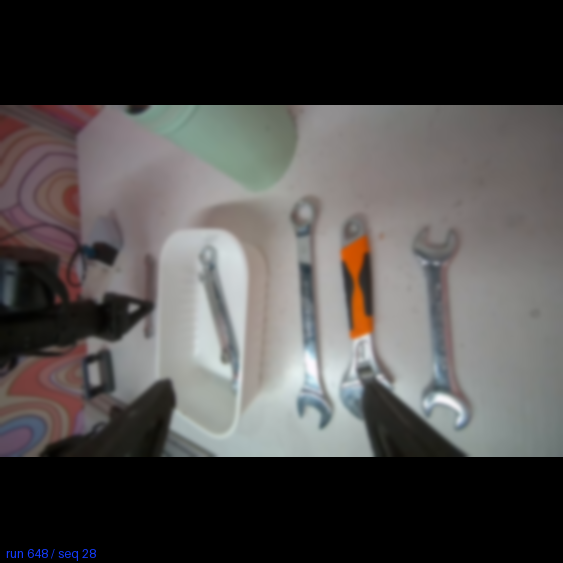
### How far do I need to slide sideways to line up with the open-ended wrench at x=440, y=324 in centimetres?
right: 15.9 centimeters

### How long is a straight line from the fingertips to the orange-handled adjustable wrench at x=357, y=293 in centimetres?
15.4 centimeters

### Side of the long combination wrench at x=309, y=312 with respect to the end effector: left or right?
right

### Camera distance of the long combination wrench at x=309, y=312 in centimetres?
24.7 centimeters

